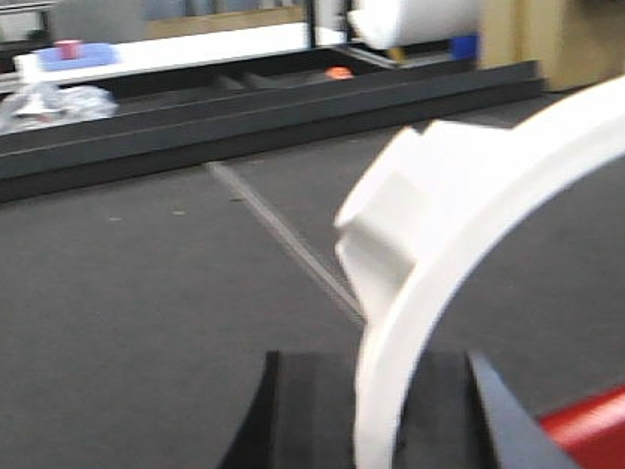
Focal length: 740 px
> camera to the spot at pixel <371, 236> distance pls
Report lengths in mm.
Approximately 119 millimetres.
> Give the depth of the spot at pixel <404, 93> relative to the camera. Report lengths in mm.
Approximately 1483 millimetres.
> Compare the depth of the spot at pixel <504, 151> and the spot at pixel <72, 433>; which is closer to the camera?
The spot at pixel <504, 151>.
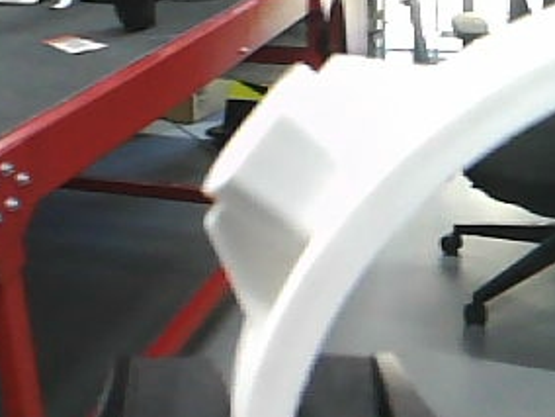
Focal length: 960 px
> camera to the spot at pixel <366, 157> distance pls
Report lengths in mm.
Approximately 93 millimetres.
> Give the depth of the spot at pixel <503, 312> relative to the camera. Report lengths in mm.
Approximately 2283 millimetres.
> Compare the depth of the spot at pixel <546, 241> and the spot at pixel <106, 402>; which is closer to the camera?
The spot at pixel <106, 402>.
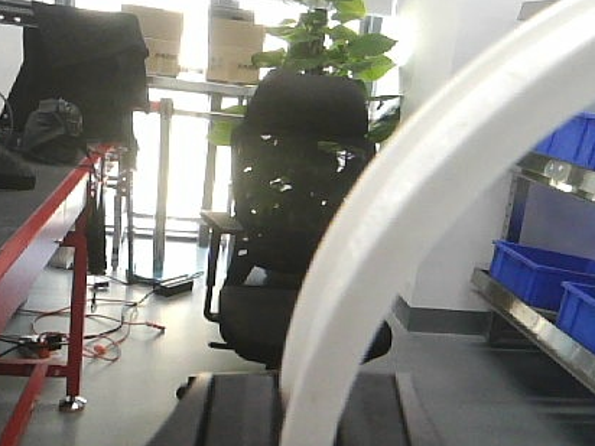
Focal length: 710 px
> camera to the spot at pixel <446, 292> distance pls
Report lengths in mm.
Approximately 3086 millimetres.
> Give the depth of the spot at pixel <93, 432> relative to the camera. Report lengths in mm.
Approximately 2102 millimetres.
> Compare the depth of the spot at pixel <584, 355> and the spot at pixel <533, 230>; which is closer to the camera?
The spot at pixel <584, 355>.
